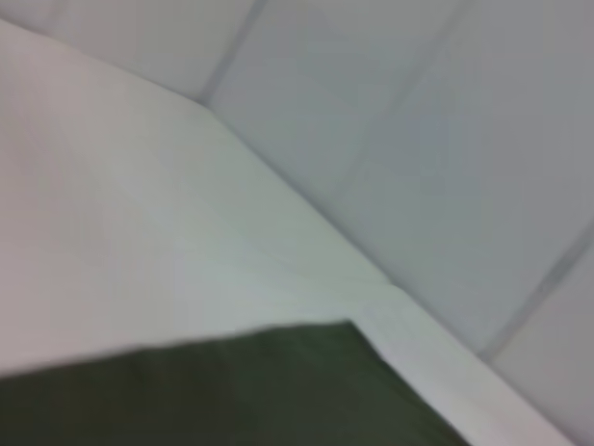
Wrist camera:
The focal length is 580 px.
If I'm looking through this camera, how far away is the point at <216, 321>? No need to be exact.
51 centimeters

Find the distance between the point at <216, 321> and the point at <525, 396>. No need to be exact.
59 centimeters

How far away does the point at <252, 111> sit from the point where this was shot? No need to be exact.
123 centimeters

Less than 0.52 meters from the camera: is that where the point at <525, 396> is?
Nope

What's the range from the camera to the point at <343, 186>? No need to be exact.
111 centimeters

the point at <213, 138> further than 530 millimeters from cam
Yep

